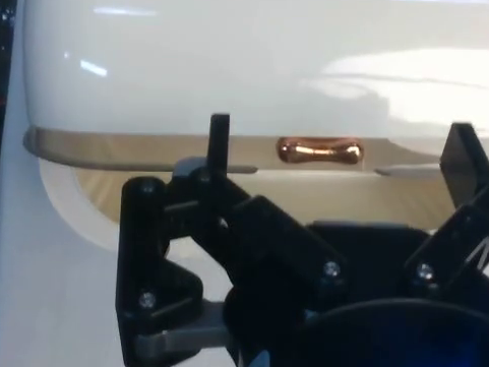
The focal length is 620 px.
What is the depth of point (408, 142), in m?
0.317
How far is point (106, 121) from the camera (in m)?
0.306
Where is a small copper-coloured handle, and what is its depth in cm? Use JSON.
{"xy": [294, 150], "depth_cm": 31.3}
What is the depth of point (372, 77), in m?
0.307
